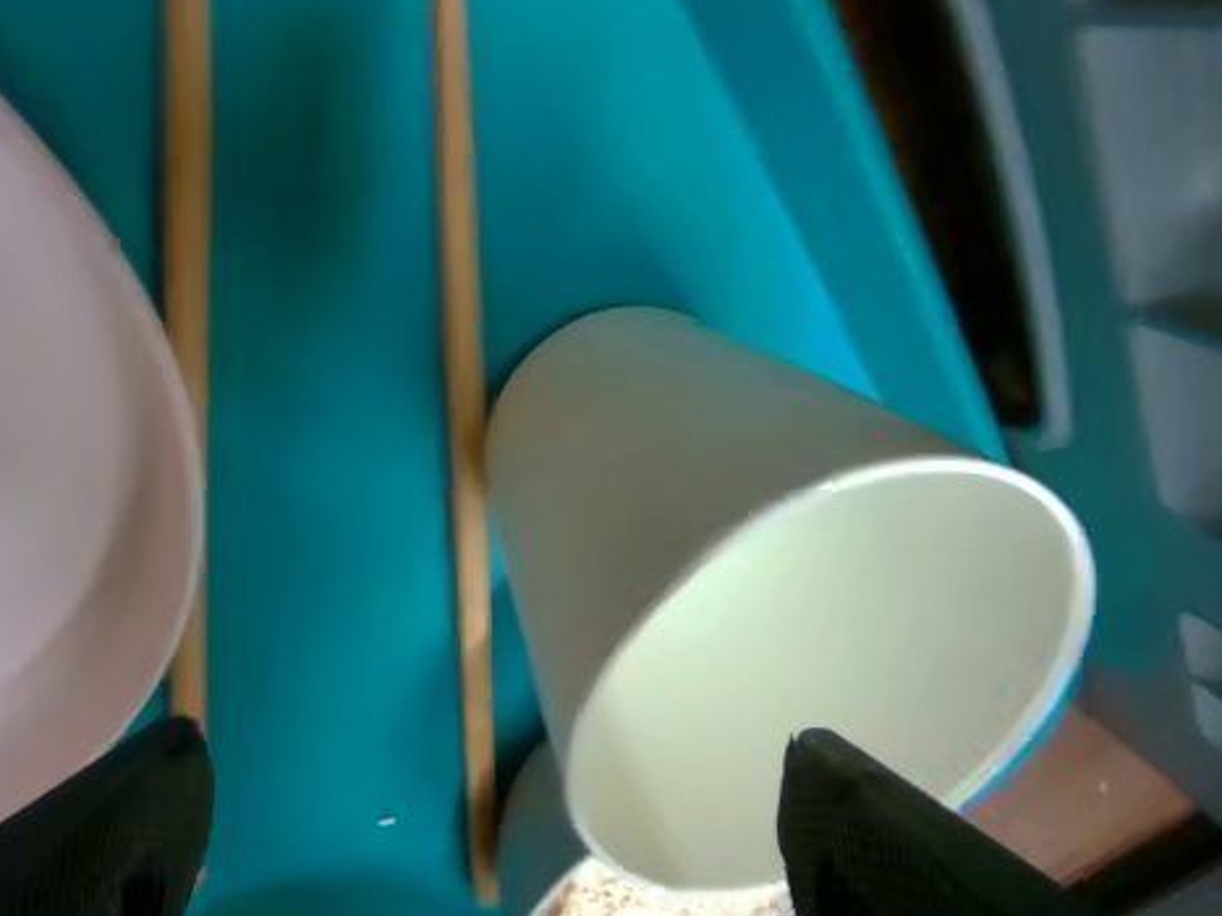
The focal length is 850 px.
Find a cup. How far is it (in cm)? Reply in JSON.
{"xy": [791, 571], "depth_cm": 14.8}
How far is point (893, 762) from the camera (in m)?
0.131
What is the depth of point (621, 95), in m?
0.148
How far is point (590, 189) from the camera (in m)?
0.155
